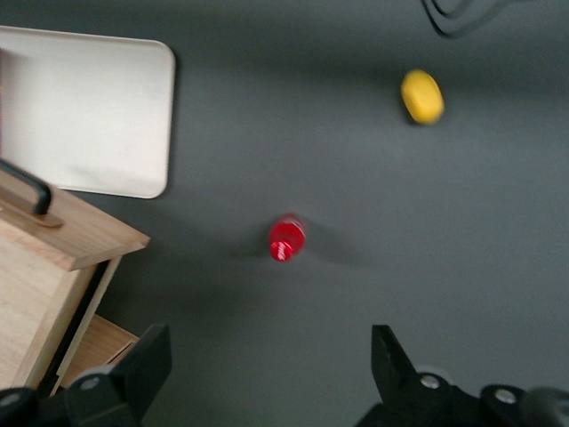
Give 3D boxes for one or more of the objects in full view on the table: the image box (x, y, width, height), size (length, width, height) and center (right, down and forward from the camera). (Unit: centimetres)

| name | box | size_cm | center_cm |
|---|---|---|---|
| red bottle | [268, 214, 38, 48] | [4.8, 3.7, 18.8] | [0.7, 2.8, 51.8] |

